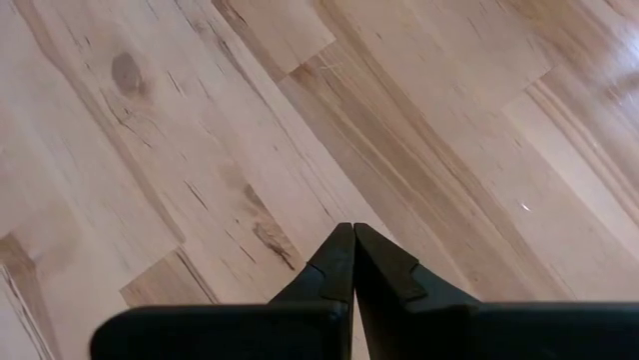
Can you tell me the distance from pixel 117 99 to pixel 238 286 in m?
0.128

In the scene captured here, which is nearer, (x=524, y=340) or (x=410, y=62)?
(x=524, y=340)

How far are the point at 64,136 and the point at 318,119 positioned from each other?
14.6cm

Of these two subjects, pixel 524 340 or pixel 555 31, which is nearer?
pixel 524 340

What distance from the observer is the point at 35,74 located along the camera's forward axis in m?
0.190

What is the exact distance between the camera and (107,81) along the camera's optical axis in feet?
0.614

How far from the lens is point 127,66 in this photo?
0.188 metres

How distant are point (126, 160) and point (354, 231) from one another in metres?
0.148

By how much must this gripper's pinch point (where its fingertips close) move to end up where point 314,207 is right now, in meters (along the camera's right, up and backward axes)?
(-0.017, 0.005, -0.061)

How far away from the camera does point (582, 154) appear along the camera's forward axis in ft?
0.553

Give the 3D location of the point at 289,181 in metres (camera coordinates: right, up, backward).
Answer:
(-0.020, 0.000, -0.173)

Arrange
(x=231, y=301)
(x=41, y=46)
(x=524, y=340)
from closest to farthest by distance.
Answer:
(x=524, y=340)
(x=231, y=301)
(x=41, y=46)

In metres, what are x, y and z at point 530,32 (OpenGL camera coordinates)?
(0.115, 0.083, -0.180)

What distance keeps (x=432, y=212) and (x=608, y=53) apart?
132 millimetres

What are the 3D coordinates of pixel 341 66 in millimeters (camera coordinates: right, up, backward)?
(9, 64, -182)

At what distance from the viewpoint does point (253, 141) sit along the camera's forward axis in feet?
0.582

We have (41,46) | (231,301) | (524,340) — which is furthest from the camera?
(41,46)

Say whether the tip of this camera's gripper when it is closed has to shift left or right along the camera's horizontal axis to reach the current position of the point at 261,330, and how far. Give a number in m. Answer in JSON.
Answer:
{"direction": "left", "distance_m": 0.018}

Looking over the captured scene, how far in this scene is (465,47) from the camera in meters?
0.181

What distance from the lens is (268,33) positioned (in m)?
0.187

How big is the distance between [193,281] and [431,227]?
12.6 cm

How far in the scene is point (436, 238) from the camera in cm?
16.5

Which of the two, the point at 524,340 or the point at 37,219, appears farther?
the point at 37,219

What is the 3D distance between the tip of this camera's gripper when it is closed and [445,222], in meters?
0.076

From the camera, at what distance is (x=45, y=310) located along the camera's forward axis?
16.8cm

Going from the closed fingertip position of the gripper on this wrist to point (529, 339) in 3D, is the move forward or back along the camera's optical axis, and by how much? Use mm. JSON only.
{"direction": "back", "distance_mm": 74}
